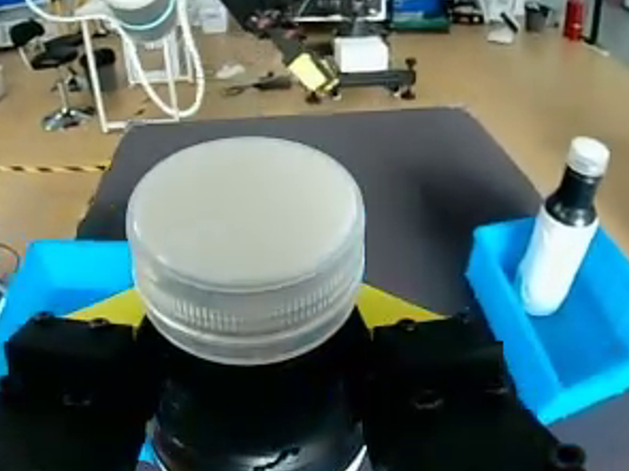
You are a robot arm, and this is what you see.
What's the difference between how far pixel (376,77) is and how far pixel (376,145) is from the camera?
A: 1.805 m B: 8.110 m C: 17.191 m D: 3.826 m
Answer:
A
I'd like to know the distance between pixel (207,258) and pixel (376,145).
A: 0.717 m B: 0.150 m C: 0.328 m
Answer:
A
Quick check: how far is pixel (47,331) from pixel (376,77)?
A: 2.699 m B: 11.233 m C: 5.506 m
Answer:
A
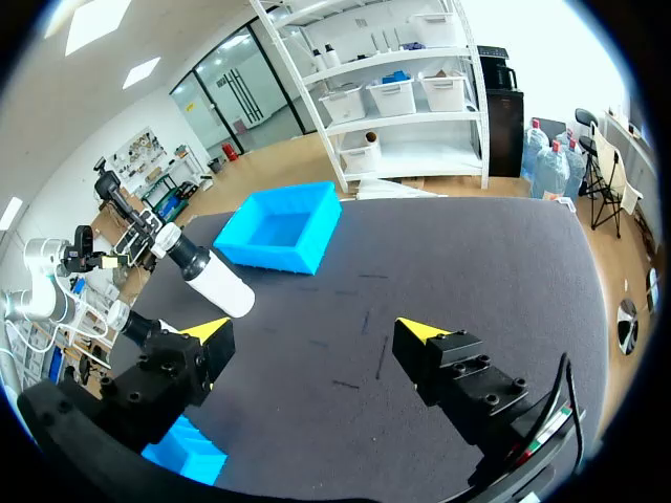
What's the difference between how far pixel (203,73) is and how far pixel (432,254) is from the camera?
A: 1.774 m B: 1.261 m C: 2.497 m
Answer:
C
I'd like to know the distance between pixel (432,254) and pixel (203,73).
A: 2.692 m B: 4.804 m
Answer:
B
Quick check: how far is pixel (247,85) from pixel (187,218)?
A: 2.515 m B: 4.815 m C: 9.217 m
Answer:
A
